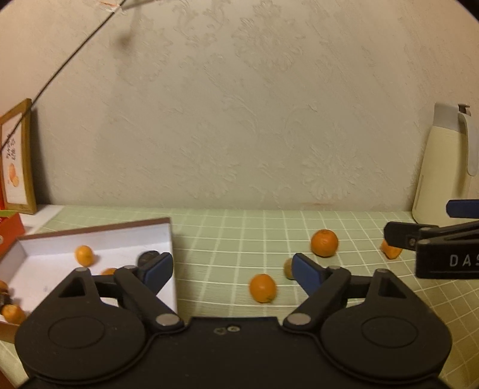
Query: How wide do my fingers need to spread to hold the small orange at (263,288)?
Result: 32 mm
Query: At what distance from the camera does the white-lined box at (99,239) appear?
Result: 319 mm
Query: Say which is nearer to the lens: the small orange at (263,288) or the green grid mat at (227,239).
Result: the small orange
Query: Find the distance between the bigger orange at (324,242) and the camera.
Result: 298 mm
